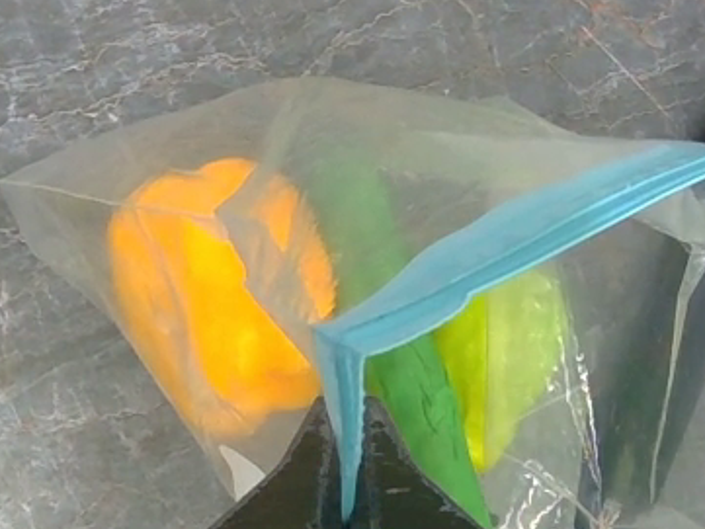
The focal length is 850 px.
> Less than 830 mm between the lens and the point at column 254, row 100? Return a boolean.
true
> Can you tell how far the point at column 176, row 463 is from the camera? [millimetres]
326 mm
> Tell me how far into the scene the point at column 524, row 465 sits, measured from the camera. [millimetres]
358 mm
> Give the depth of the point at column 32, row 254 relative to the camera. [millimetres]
324 mm
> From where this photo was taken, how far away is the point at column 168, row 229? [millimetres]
311 mm
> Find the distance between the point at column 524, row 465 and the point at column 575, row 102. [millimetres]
169 mm
